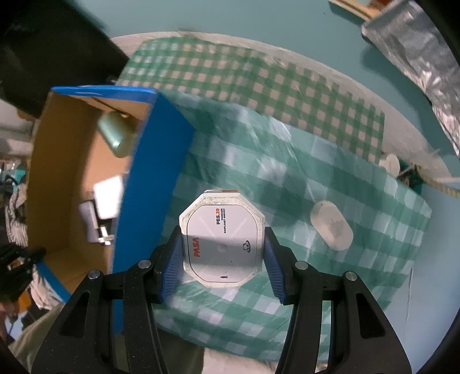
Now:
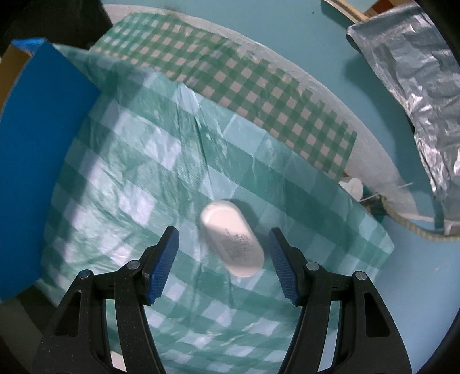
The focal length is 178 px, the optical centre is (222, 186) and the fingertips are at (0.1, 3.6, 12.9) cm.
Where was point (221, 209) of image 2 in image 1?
[326, 206]
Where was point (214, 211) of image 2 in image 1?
[321, 209]
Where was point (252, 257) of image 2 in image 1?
[347, 235]
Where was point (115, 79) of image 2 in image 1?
[206, 117]
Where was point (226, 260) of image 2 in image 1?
[331, 241]
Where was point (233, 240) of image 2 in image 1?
[335, 225]
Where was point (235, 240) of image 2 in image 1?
[336, 225]
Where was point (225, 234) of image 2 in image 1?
[330, 222]
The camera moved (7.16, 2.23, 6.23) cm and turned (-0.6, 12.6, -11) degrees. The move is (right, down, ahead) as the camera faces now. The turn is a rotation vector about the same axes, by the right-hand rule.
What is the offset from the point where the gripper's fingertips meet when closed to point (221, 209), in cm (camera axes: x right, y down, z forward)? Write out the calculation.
Same point in image 1: (326, 206)
Lens distortion: too large to triangulate
Depth by eye: about 13.6 cm
Right of the camera = (x - centre x) * depth / focal length = (221 - 222) * 13.6 / 178 = -0.1 cm
Down from the camera = (y - centre y) * depth / focal length = (209 - 186) * 13.6 / 178 = 1.8 cm
From the fingertips = (right, down, depth) - fingertips = (-0.1, 1.8, 13.6) - (0.1, 3.6, 12.9) = (-0.2, -1.8, 0.7) cm
Between the fingers? maybe
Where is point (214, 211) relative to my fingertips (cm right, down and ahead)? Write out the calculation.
Same point in image 1: (321, 209)
Lens distortion: too large to triangulate
Depth by eye: about 13.6 cm
Right of the camera = (x - centre x) * depth / focal length = (214 - 222) * 13.6 / 178 = -0.6 cm
Down from the camera = (y - centre y) * depth / focal length = (211 - 186) * 13.6 / 178 = 1.9 cm
From the fingertips = (right, down, depth) - fingertips = (-0.6, 1.9, 13.6) - (0.1, 3.6, 12.9) = (-0.7, -1.7, 0.7) cm
Between the fingers? maybe
